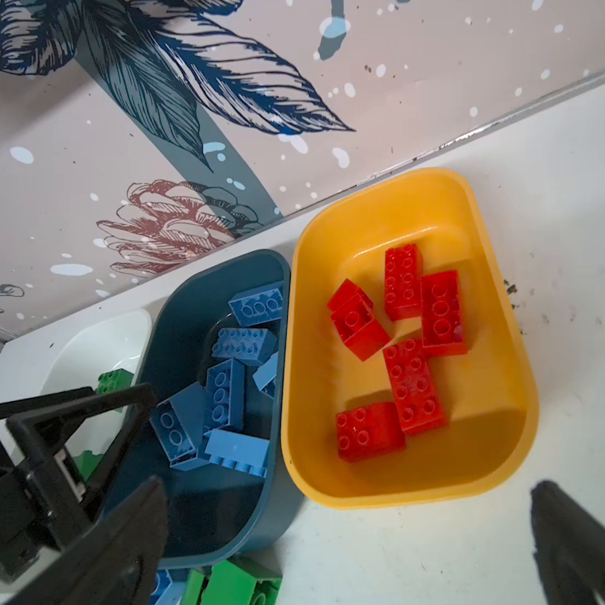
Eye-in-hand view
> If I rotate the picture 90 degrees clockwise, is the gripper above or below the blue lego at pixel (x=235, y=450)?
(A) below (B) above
A
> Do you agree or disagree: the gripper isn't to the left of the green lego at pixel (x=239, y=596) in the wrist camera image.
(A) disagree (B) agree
B
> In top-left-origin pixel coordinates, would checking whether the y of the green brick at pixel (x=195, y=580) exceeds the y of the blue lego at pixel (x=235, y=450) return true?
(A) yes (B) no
A
